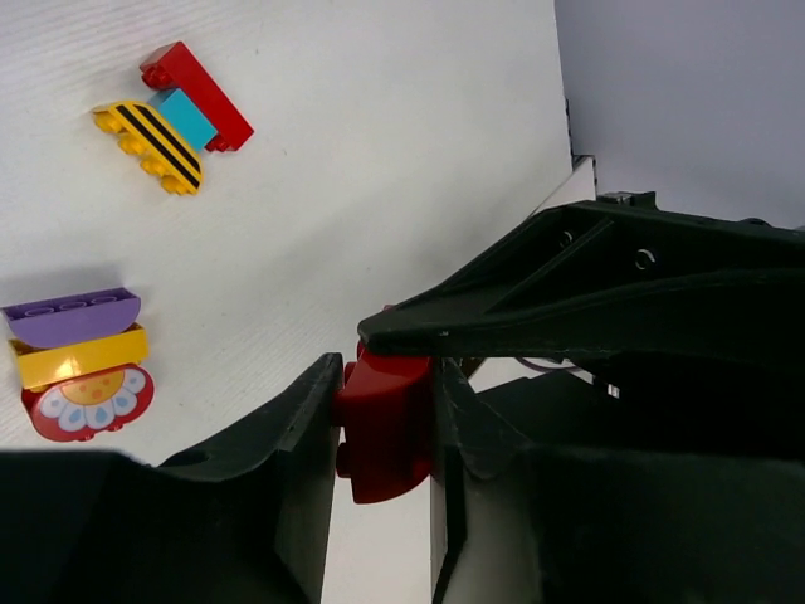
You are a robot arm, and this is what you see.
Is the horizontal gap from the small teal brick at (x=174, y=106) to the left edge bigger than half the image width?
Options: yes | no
no

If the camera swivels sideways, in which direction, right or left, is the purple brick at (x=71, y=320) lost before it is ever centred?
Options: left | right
right

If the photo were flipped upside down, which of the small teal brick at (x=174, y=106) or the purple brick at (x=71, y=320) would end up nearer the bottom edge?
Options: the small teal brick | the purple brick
the small teal brick

